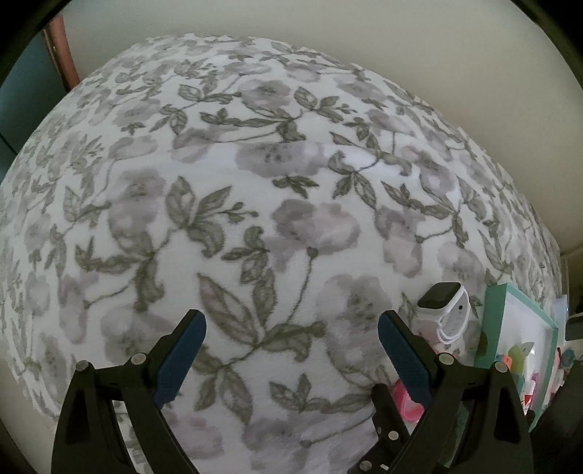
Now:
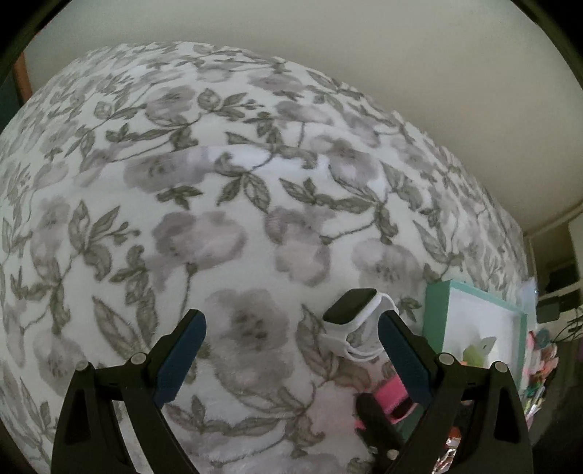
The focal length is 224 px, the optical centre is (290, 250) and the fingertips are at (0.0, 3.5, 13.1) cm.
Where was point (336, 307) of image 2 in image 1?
[427, 296]
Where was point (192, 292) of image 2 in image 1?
[313, 275]
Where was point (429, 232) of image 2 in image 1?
[490, 242]
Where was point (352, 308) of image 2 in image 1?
[442, 297]
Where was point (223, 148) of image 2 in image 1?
[335, 147]
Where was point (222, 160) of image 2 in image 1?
[336, 158]
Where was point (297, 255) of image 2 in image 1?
[399, 250]
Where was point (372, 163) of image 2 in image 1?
[451, 177]
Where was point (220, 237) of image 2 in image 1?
[339, 227]
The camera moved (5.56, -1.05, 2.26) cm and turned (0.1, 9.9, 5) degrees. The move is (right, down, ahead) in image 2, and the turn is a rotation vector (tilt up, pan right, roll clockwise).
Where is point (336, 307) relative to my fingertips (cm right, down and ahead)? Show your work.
Match in image 1: (427, 296)
Lens distortion: too large to triangulate
Depth by eye ~ 15.3 cm
Right of the camera ~ 3.3 cm
Down from the camera ~ 4.0 cm
From the fingertips = (right, down, depth) - fingertips = (3.3, 4.0, 15.3) - (0.0, 3.5, 13.1) = (3.3, 0.5, 2.2) cm
Would the fingertips close on that exact spot? no
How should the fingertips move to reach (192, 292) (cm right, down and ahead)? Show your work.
Match in image 1: (313, 275)
Lens distortion: too large to triangulate
Depth by eye ~ 13.7 cm
Right of the camera ~ -6.5 cm
Down from the camera ~ 2.8 cm
From the fingertips = (right, down, depth) - fingertips = (-6.5, 2.8, 13.7) - (0.0, 3.5, 13.1) = (-6.5, -0.7, 0.6) cm
Would the fingertips close on that exact spot? no
